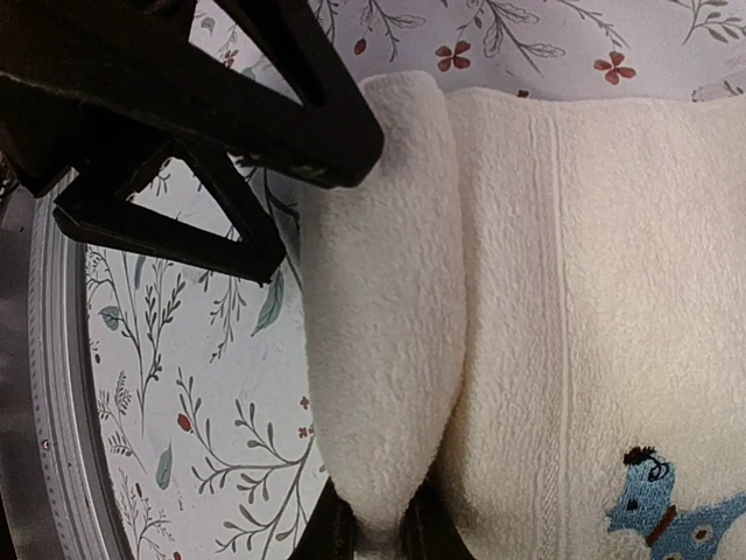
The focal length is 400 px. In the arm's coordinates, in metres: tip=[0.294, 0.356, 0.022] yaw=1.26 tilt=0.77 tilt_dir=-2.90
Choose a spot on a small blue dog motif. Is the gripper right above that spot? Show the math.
Small blue dog motif: pixel (677, 536)
Going straight down, the gripper lands at: (406, 463)
Error right in the picture ≈ 0.076 m
Error up in the picture ≈ -0.017 m
Picture right, in the arm's axes = (cos(yaw), sin(yaw)) = (cos(1.26), sin(1.26)) = (0.306, 0.952)
Picture up, in the arm's axes = (-sin(yaw), cos(yaw)) = (-0.952, 0.306)
Move = error right × picture right + error up × picture up = 0.076 × (0.306, 0.952) + (-0.017) × (-0.952, 0.306) = (0.039, 0.067) m
New position = tip + move = (0.294, 0.356) + (0.039, 0.067) = (0.333, 0.423) m
Distance to move = √(0.039² + 0.067²) = 0.078 m
Lined up (within 0.02 m)? 0.078 ≥ 0.02, so no
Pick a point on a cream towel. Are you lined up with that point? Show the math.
Cream towel: pixel (604, 207)
Going straight down, the gripper lands at: (406, 463)
Error right in the picture ≈ 0.059 m
Error up in the picture ≈ 0.065 m
Picture right, in the arm's axes = (cos(yaw), sin(yaw)) = (cos(1.26), sin(1.26)) = (0.306, 0.952)
Picture up, in the arm's axes = (-sin(yaw), cos(yaw)) = (-0.952, 0.306)
Move = error right × picture right + error up × picture up = 0.059 × (0.306, 0.952) + 0.065 × (-0.952, 0.306) = (-0.044, 0.076) m
New position = tip + move = (0.294, 0.356) + (-0.044, 0.076) = (0.250, 0.432) m
Distance to move = √((-0.044)² + 0.076²) = 0.088 m
Lined up (within 0.02 m)? 0.088 ≥ 0.02, so no
